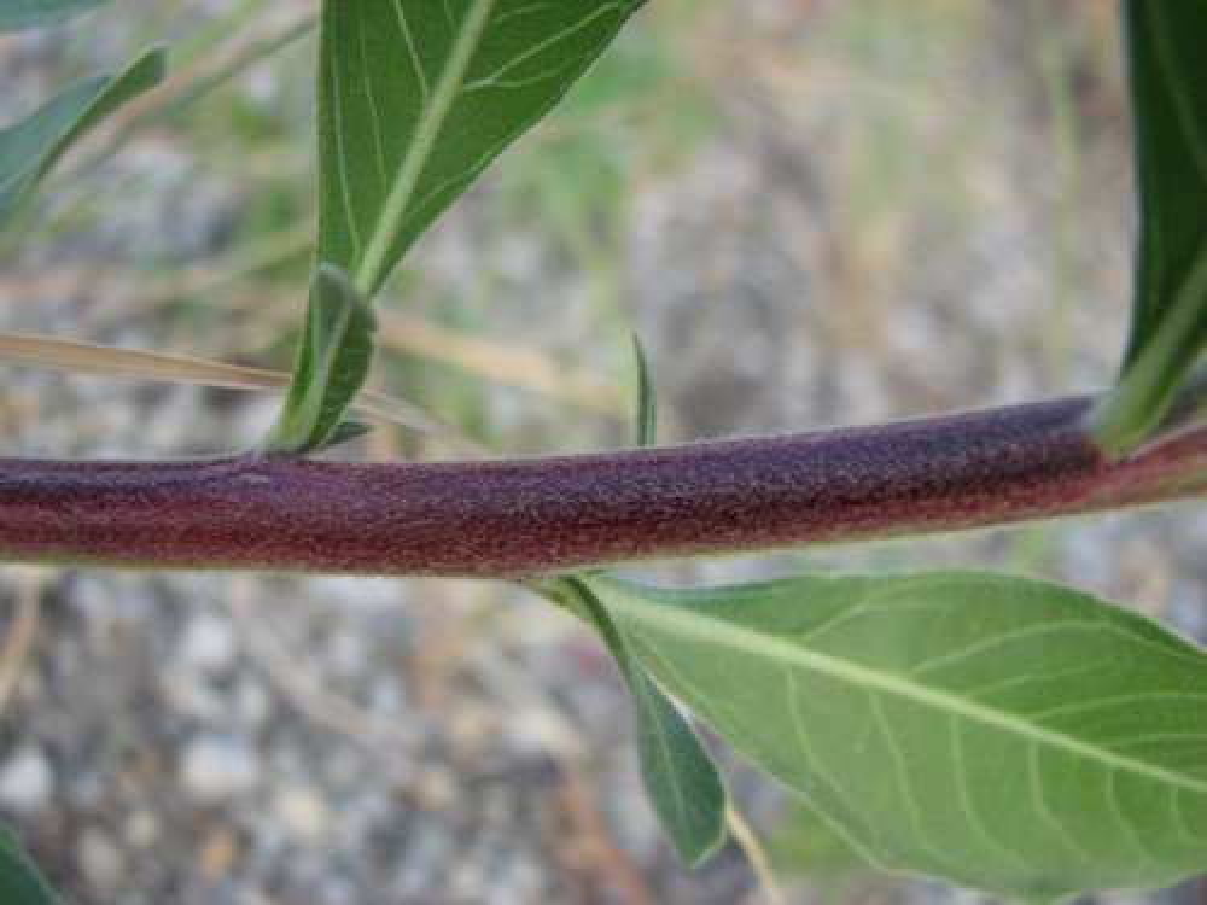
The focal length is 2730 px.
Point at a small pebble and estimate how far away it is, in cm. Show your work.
Pixel: (218, 768)
Edges: (182, 773), (259, 763)
Apparent span = √((259 − 182)² + (773 − 763)²) = 78 px
Real span ≈ 1.2 cm
Depth = focal length × real span / apparent span = 2730 × 1.2 / 78 = 42.0 cm
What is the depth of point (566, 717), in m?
0.478
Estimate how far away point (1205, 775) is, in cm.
24.3
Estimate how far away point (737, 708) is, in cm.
24.7
